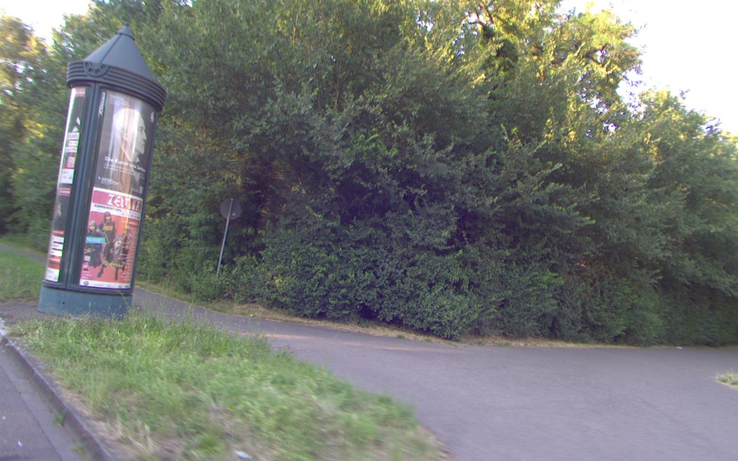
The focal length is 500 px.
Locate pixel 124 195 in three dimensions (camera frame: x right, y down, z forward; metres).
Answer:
(-4.50, -0.62, 9.08)

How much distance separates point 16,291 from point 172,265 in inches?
249

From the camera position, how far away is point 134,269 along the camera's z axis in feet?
31.7

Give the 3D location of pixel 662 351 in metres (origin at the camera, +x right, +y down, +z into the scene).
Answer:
(12.68, 5.05, 21.43)

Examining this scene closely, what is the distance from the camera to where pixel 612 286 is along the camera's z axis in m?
19.1

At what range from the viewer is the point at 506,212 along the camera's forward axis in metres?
13.0

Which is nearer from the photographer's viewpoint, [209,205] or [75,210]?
[75,210]

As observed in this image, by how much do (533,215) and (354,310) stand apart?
536 centimetres

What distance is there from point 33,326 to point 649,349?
23020mm

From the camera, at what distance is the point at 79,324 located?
7229 mm

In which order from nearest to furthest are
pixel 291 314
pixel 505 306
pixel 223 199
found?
1. pixel 291 314
2. pixel 505 306
3. pixel 223 199

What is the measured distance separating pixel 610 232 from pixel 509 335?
202 inches

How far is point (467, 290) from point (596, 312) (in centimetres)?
798

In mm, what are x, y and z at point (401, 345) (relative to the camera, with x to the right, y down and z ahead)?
(725, 2430, 10791)

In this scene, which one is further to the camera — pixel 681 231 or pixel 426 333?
pixel 681 231

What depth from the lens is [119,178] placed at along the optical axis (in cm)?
901

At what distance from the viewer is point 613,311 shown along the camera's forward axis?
19.2 metres

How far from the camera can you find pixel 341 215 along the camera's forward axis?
13027 mm

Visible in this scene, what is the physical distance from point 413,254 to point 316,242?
9.02 ft

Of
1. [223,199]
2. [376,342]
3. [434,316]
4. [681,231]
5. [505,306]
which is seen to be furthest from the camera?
[681,231]

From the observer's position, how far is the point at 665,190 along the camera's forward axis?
778 inches

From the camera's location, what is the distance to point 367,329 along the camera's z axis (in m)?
12.7

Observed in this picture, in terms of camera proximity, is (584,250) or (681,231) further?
(681,231)
